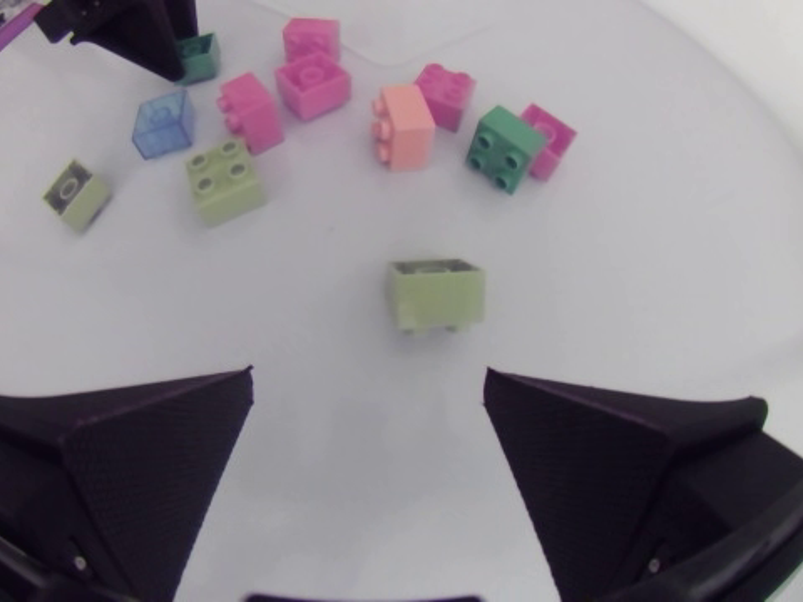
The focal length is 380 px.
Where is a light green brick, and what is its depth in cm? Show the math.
Position in the image: (437, 293)
Edge pixels: (390, 295), (484, 295)
Apparent size = 484 - 390 = 94 px
Actual size ≈ 3.2 cm
Depth = focal length × actual size / apparent size = 380 × 3.2 / 94 = 12.9 cm
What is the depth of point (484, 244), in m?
0.17
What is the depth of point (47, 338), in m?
0.14
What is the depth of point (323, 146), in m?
0.19
